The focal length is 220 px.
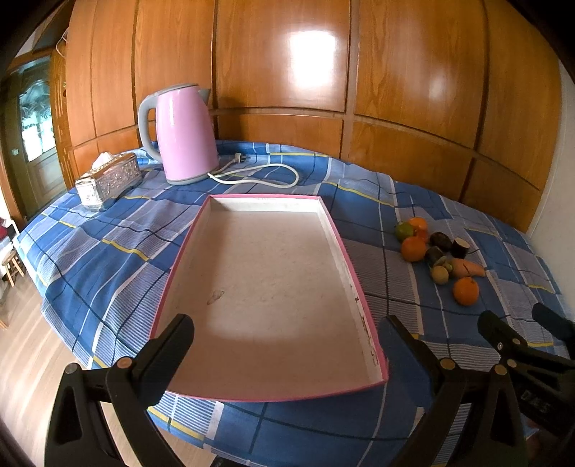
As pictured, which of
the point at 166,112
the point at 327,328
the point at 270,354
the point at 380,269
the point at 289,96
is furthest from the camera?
the point at 289,96

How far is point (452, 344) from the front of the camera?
0.174 metres

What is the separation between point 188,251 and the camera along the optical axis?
25.2 centimetres

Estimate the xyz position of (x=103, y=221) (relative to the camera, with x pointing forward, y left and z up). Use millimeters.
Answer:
(358, 397, 64)

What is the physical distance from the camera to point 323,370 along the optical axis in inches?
6.43

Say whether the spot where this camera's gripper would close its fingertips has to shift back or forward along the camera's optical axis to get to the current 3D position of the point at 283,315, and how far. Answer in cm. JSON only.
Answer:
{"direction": "forward", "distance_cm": 7.7}

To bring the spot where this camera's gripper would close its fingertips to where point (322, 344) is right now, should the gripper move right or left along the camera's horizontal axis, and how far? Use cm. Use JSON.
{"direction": "right", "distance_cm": 3.3}

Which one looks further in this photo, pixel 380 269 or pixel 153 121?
pixel 153 121

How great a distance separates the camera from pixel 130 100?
0.538 m

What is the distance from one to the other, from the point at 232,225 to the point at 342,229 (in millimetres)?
170

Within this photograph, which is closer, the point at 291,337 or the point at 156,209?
the point at 291,337

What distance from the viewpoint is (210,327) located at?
189 millimetres

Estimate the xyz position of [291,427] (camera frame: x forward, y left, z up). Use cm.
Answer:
(13.2, -0.5, -13.8)

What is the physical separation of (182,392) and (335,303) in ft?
0.555

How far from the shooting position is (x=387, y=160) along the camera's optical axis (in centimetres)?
50.9

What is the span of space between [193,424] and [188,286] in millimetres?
146

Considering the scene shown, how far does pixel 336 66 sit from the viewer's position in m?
0.393

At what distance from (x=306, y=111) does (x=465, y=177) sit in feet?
1.609

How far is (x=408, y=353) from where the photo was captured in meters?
0.071

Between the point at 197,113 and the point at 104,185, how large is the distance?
282 mm

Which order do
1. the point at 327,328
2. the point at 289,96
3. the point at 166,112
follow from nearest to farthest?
the point at 327,328, the point at 166,112, the point at 289,96

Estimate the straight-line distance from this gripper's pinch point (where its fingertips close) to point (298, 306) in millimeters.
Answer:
89

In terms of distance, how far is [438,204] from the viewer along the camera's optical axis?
44.1 cm

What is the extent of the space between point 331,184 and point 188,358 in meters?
0.398

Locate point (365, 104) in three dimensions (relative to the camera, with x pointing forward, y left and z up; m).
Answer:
(0.437, -0.200, 0.366)

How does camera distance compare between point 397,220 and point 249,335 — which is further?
point 397,220

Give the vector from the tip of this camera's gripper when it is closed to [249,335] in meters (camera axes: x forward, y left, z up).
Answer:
(0.057, 0.032, -0.042)
